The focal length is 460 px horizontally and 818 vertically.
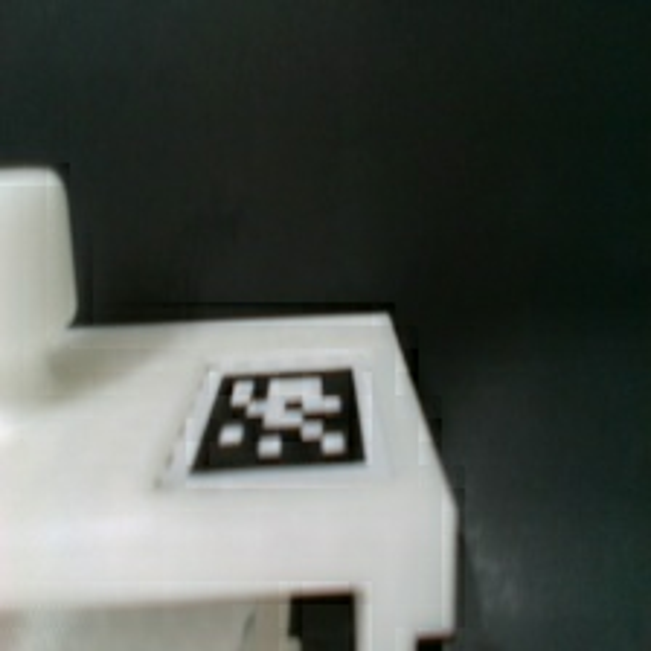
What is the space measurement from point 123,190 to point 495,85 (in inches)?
2.66

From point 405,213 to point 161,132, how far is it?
4.5 cm

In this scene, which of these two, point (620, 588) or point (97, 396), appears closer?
point (97, 396)

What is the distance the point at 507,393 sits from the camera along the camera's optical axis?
91mm

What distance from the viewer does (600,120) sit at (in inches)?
3.28

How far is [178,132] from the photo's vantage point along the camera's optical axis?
0.082 metres

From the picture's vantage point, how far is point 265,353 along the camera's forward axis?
0.078m

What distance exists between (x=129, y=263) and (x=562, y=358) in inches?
3.29

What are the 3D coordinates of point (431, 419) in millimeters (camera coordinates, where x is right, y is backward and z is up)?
(20, -92, -11)

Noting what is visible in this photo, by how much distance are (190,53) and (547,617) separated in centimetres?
9.7

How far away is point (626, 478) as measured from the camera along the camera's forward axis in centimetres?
9.5

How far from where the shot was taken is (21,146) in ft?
0.267

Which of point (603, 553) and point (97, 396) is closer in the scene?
point (97, 396)

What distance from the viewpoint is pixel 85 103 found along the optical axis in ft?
0.265

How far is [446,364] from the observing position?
0.296 feet

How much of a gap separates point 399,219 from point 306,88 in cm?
2.2

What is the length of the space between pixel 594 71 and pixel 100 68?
87mm

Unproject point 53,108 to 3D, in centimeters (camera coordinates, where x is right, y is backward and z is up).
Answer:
(-4.8, -8.1, 2.1)

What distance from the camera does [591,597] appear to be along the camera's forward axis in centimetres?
10.0

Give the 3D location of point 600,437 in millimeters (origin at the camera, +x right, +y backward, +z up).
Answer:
(55, -94, -13)
